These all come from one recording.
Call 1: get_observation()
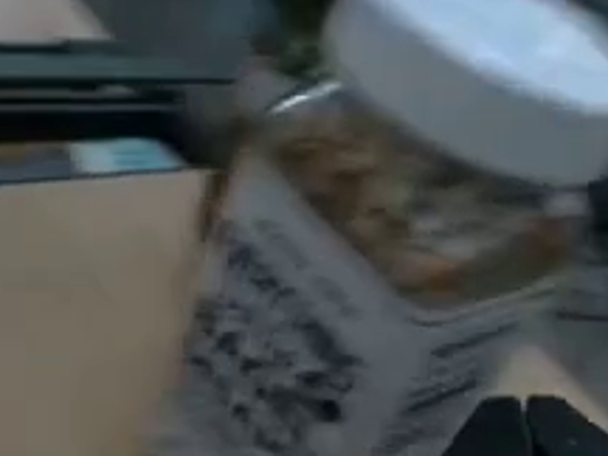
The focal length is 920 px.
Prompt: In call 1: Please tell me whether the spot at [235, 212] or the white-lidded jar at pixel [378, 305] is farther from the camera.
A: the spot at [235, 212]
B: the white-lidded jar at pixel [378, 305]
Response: A

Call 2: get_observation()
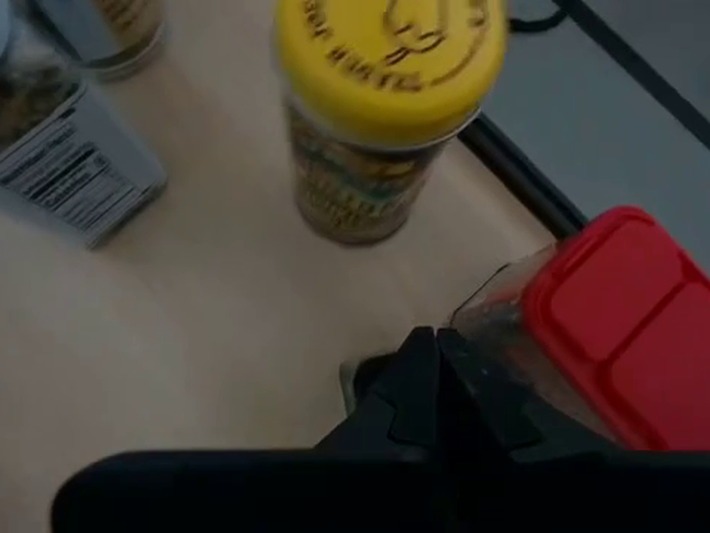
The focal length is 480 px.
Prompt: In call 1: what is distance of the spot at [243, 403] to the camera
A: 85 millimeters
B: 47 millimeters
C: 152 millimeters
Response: C

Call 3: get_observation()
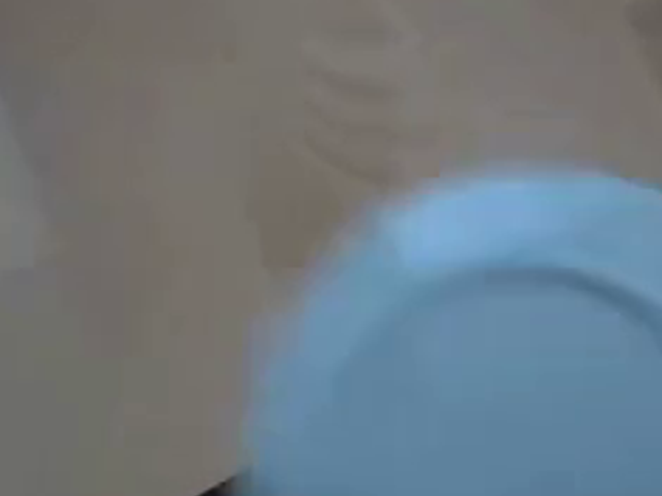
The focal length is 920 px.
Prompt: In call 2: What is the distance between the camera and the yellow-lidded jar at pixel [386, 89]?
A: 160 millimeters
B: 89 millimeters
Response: B

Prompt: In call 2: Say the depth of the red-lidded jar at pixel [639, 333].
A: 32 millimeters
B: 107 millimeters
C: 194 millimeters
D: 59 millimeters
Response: B

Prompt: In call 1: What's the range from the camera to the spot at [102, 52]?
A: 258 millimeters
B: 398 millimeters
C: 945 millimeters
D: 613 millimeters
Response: D

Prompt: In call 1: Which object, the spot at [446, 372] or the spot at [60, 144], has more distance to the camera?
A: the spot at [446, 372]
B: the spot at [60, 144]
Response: B

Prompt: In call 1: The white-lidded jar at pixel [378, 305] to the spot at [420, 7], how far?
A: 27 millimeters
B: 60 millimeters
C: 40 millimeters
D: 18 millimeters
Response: C

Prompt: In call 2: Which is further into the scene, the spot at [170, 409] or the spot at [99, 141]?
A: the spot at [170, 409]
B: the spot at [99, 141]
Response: A

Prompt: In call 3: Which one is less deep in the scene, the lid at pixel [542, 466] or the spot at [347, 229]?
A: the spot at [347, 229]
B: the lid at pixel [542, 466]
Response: B

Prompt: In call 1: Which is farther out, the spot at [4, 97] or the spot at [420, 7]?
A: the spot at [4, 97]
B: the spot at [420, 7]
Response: A

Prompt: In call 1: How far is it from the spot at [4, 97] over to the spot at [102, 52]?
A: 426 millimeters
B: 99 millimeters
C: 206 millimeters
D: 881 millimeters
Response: B

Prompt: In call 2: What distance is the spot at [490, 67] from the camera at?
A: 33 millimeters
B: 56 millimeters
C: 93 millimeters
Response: C

